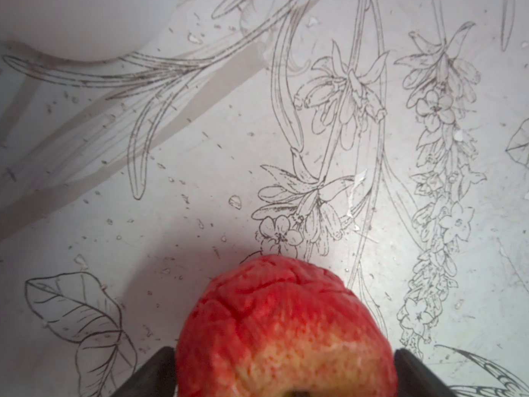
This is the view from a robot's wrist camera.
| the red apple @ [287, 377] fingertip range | 3.3 cm |
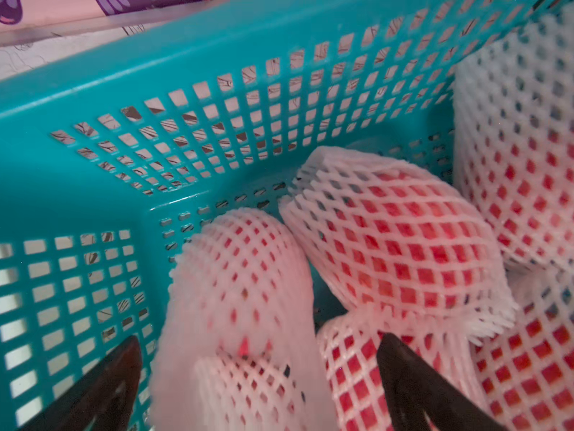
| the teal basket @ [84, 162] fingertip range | 11.8 cm |
